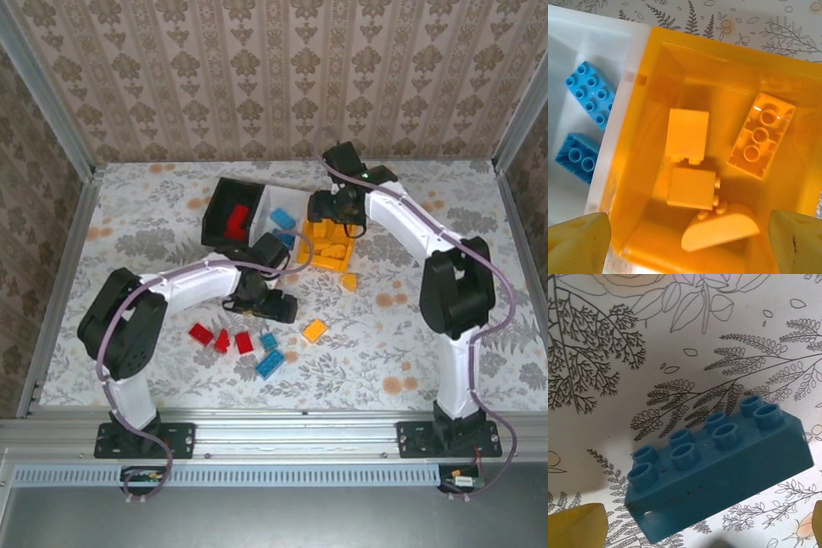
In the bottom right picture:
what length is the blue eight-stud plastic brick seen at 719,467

6.3 cm.

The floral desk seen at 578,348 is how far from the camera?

8.9 cm.

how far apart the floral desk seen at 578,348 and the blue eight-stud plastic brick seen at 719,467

6.7 cm.

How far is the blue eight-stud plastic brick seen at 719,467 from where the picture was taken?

7.8 cm.

